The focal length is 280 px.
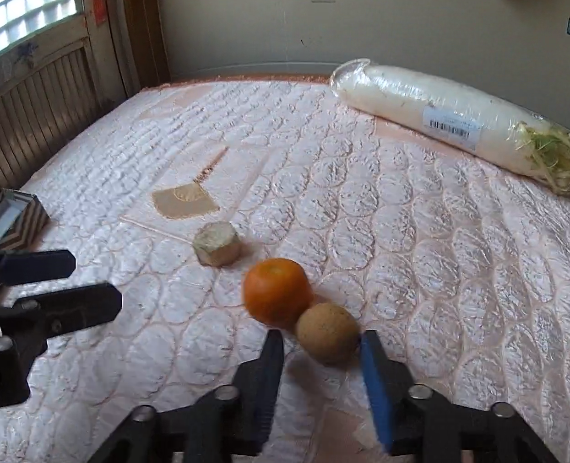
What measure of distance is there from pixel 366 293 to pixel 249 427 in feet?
0.33

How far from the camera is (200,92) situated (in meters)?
0.44

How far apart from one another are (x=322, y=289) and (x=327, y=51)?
1.998 ft

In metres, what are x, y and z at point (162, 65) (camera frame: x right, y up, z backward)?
(-0.372, 0.503, -0.679)

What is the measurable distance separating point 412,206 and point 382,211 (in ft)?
0.08

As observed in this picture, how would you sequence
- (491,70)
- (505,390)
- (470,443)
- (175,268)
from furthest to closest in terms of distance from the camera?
(491,70)
(175,268)
(505,390)
(470,443)

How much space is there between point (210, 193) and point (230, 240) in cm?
7.6

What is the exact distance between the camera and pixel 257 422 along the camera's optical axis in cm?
6.5

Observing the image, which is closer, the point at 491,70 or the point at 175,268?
the point at 175,268

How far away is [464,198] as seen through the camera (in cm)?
19.3

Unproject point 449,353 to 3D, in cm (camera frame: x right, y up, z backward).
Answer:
(8.2, -6.0, -11.3)

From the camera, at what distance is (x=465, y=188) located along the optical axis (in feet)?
0.67

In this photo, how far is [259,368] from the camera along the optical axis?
0.287 feet

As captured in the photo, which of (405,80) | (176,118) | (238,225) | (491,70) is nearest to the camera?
(238,225)

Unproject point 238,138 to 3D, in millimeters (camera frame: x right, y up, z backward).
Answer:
(-50, 100, -287)

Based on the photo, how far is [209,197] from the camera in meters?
0.22

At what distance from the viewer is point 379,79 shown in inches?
10.20

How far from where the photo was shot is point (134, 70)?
611 millimetres

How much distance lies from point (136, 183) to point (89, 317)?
18.7 centimetres

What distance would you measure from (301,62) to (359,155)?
1.602 ft

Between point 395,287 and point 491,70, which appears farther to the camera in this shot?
point 491,70

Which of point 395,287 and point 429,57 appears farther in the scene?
point 429,57

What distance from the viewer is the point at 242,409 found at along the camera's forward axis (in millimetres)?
69
